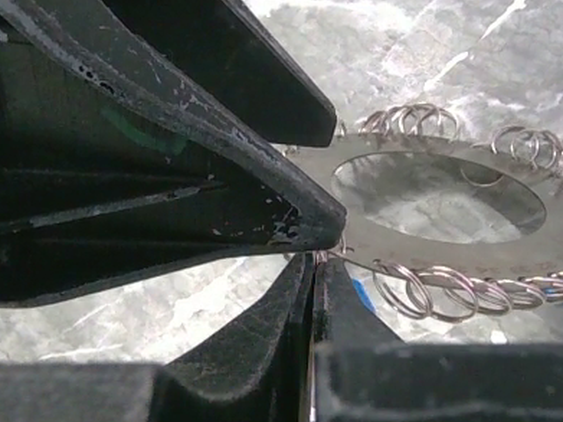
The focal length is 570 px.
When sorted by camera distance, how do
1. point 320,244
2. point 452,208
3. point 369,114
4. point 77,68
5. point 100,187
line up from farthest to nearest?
1. point 369,114
2. point 452,208
3. point 320,244
4. point 100,187
5. point 77,68

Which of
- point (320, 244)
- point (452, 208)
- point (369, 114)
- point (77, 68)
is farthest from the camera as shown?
point (369, 114)

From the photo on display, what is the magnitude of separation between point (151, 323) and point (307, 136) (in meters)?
0.19

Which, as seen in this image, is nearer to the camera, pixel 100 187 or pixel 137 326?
pixel 100 187

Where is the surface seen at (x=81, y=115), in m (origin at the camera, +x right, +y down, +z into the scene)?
(-0.036, -0.017, 0.107)

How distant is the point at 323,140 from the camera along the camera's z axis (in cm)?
16.7

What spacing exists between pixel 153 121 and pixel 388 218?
19.9 centimetres

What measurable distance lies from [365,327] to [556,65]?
0.793 ft

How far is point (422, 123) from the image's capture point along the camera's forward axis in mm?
287

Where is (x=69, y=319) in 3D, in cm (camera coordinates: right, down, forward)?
(-11.8, 6.0, 33.2)

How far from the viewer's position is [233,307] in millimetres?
300

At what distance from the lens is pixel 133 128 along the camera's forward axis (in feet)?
0.36

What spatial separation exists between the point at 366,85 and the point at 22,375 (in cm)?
29.0

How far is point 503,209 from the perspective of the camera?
0.27 metres

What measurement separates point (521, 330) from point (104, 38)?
225 millimetres

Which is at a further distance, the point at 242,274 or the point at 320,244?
the point at 242,274

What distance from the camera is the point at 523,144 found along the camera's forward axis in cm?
26.7

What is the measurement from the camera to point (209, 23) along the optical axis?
0.14 metres

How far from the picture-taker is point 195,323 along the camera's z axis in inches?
12.01

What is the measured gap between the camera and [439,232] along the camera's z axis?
0.897ft

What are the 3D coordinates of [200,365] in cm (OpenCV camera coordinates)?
(-1.0, 2.0, 7.6)

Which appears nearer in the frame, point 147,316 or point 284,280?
point 284,280

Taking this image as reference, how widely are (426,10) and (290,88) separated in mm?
190
